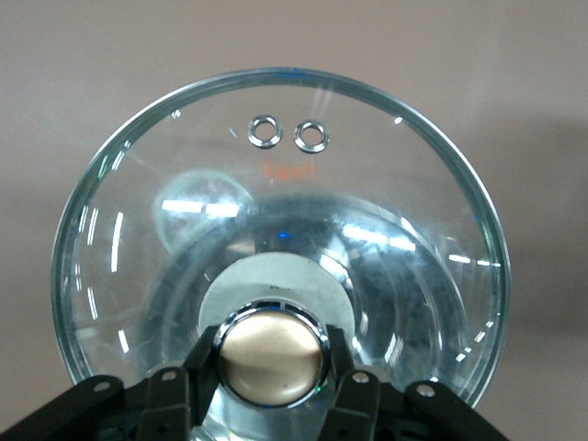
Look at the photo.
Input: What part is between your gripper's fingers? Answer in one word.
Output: Knob
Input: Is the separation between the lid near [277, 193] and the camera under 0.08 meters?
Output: no
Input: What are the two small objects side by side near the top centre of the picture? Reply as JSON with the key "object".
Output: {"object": "metal rings"}
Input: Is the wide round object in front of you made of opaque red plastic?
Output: No, it is clear and see-through, like glass.
